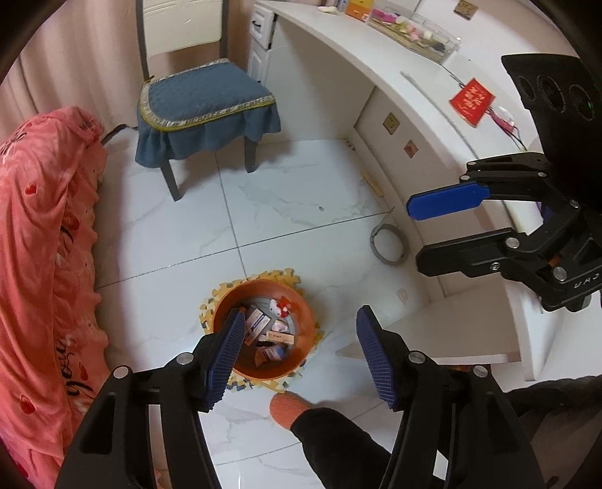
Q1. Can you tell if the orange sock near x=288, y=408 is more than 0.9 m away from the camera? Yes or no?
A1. No.

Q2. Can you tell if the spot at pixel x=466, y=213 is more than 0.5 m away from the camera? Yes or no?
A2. Yes.

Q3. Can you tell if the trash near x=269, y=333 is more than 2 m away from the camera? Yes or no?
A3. No.

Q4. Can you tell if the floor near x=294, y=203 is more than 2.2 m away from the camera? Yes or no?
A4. No.

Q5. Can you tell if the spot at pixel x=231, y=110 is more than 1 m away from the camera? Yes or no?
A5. No.

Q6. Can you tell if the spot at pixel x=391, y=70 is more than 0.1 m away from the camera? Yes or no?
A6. Yes.

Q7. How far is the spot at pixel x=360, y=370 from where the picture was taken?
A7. Approx. 0.784 m.

